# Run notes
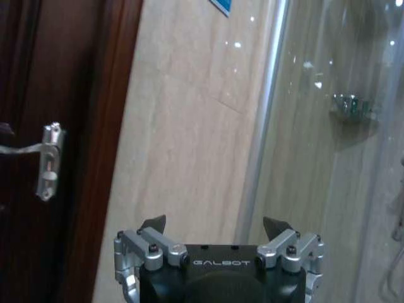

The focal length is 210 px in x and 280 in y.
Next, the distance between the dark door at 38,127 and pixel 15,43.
Close to 13.6 centimeters.

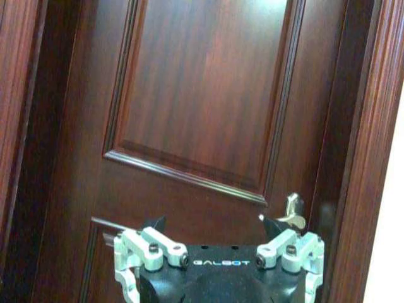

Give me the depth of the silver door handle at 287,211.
That's 51.0 centimeters.

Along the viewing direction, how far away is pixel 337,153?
Roughly 46.9 centimeters from the viewpoint.

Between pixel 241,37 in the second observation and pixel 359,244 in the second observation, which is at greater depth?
Pixel 241,37 in the second observation is farther.

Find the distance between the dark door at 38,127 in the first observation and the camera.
Roughly 46.8 centimeters.

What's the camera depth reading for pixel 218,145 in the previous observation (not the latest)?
I'd estimate 65.5 centimeters.

